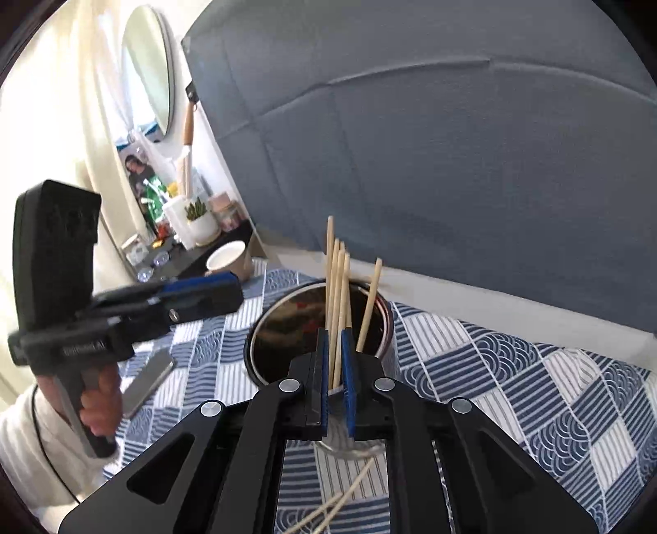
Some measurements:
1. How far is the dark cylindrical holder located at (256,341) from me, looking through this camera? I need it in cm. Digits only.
17.9
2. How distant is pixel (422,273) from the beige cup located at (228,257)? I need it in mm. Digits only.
395
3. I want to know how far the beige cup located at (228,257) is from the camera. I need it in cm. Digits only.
52.4
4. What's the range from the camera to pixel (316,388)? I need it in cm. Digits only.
7.8
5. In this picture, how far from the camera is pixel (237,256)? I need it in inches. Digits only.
20.0
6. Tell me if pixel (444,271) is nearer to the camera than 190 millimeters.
nope
